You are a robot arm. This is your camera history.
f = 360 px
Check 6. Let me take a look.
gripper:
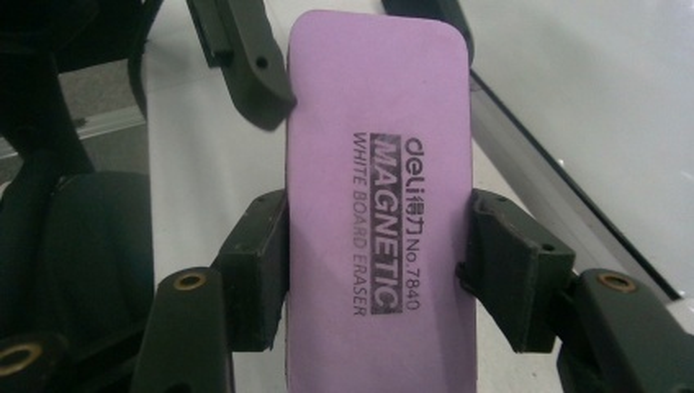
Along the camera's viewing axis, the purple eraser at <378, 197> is 0.085 meters out.
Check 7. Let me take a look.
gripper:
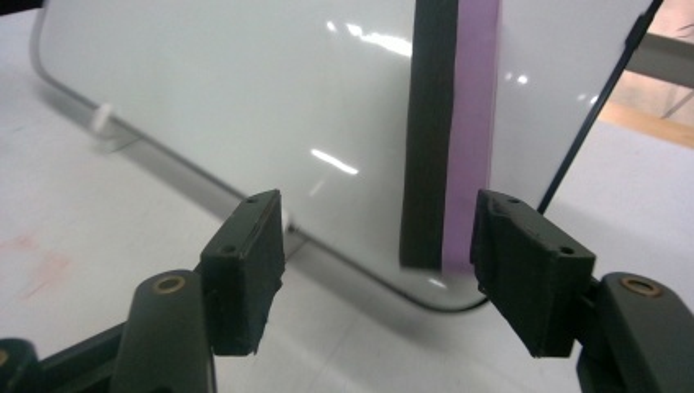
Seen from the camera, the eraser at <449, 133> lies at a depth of 0.125 meters.
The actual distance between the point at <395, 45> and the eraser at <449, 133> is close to 0.075 meters.
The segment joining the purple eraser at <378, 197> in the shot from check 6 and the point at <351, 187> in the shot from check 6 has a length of 0.007 meters.
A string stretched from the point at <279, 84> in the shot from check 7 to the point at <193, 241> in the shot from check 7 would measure 0.109 meters.
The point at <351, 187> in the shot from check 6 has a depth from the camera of 0.085 meters.
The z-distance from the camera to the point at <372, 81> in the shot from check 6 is 0.087 meters.
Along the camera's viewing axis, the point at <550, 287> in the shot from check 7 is 0.070 meters out.
